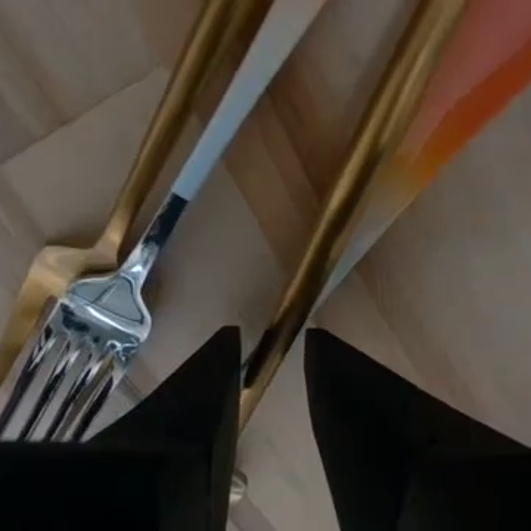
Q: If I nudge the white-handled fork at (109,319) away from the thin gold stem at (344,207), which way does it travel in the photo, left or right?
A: Left
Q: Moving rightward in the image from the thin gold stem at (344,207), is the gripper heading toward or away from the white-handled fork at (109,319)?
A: Away from
